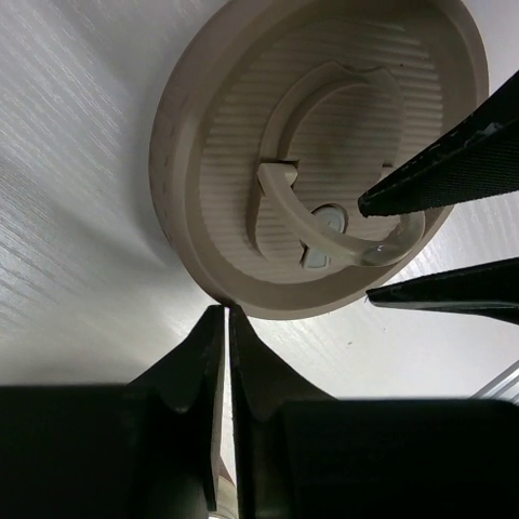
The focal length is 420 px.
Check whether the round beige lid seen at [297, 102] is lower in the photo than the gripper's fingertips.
No.
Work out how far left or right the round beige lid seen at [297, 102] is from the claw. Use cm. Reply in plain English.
Maybe 2.0 cm right.
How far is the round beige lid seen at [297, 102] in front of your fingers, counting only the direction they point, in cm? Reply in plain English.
The round beige lid seen at [297, 102]: 2.8 cm.
